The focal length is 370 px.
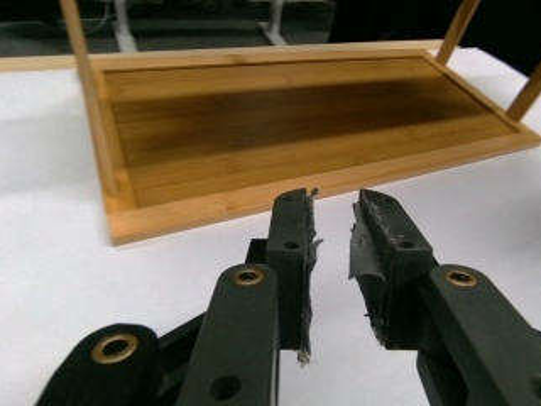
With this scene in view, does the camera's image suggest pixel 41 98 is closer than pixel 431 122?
Yes

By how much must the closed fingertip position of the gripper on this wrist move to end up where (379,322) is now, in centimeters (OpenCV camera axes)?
(0.5, 1.9, -3.2)

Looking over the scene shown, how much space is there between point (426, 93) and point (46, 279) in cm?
43.2

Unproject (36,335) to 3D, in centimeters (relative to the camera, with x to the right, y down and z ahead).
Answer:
(-12.2, 7.0, 20.2)

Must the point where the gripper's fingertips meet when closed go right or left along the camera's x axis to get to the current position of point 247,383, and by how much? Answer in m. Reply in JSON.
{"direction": "left", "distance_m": 0.023}

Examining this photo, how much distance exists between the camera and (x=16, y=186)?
0.268 m

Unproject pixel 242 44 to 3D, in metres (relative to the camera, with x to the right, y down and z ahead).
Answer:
(-0.145, -0.849, 1.986)

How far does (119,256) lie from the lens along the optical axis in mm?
240

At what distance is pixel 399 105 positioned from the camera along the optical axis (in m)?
0.411

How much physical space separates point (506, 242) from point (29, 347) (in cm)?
33.8

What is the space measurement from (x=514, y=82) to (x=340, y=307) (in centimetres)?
50.5

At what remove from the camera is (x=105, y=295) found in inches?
8.73

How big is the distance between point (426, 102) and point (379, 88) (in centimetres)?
6.0

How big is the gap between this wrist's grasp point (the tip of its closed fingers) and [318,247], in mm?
156

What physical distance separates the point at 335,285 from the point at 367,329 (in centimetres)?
3.5

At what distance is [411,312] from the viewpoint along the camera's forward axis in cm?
7.7

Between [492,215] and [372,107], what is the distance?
0.557 feet

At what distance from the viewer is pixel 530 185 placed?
0.353 metres

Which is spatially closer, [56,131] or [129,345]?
[129,345]

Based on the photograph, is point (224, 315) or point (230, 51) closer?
point (224, 315)

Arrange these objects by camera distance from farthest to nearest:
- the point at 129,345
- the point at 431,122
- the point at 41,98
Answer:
the point at 431,122, the point at 41,98, the point at 129,345

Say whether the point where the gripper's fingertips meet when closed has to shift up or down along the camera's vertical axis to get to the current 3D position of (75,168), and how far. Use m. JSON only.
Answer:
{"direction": "up", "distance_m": 0.033}

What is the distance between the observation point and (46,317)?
209 mm

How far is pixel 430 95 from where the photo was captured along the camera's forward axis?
440 mm

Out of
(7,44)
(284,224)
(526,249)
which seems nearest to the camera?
(284,224)

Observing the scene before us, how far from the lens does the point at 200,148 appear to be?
1.028 feet

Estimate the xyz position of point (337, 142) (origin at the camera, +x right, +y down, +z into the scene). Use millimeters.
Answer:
(64, -57, 345)
